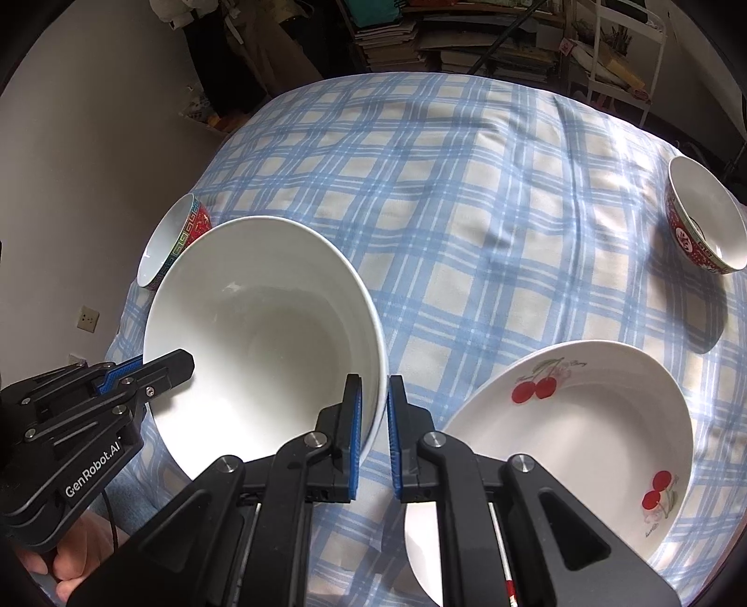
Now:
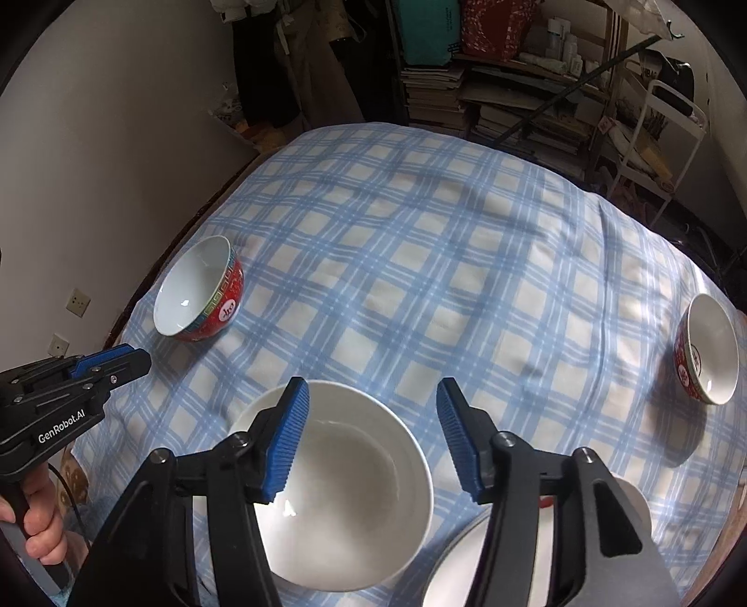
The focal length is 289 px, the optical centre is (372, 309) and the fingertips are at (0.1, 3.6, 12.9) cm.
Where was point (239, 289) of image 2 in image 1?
[206, 231]
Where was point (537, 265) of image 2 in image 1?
[485, 148]
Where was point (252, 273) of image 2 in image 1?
[222, 221]
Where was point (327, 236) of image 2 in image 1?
[282, 172]
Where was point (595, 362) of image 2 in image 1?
[570, 229]
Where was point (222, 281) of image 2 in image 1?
[187, 224]
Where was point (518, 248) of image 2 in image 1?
[464, 138]
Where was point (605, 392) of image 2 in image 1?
[591, 260]
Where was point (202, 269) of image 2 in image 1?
[177, 229]
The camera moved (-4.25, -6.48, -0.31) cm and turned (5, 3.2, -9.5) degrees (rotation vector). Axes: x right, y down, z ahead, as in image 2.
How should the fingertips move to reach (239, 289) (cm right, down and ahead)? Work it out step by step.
Same point in image 1: (206, 231)
Lens distortion: too large to triangulate
Estimated depth ≈ 24.4 cm
Right of the camera ≈ -12.2 cm
Down from the camera ≈ -1.8 cm
From the fingertips = (right, down, depth) - fingertips = (-12.2, -1.8, 24.4) - (0.1, 3.6, 12.9) = (-12.3, -5.4, 11.5) cm
Is that point where the fingertips would close? no
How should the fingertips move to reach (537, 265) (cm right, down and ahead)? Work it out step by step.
Same point in image 1: (485, 148)
Lens distortion: too large to triangulate
Estimated depth ≈ 23.0 cm
Right of the camera ≈ 15.0 cm
Down from the camera ≈ -4.0 cm
From the fingertips = (right, down, depth) - fingertips = (15.0, -4.0, 23.0) - (0.1, 3.6, 12.9) = (14.9, -7.6, 10.1) cm
Is that point where the fingertips would close? no
